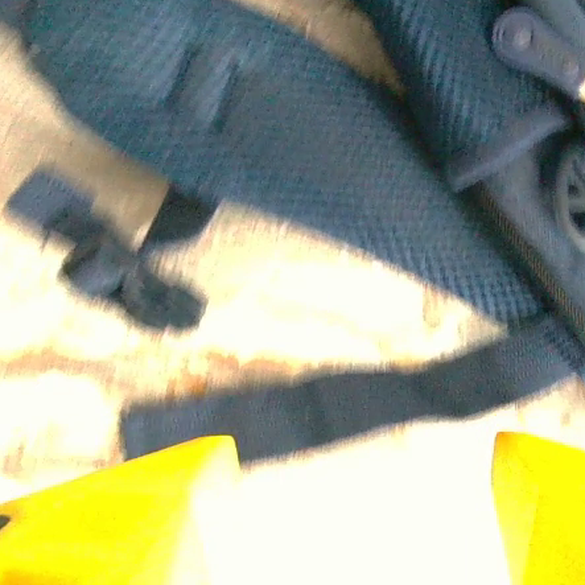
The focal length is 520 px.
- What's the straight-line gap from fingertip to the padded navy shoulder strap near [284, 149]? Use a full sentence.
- The padded navy shoulder strap near [284, 149] lies roughly 9.3 centimeters from the fingertips.
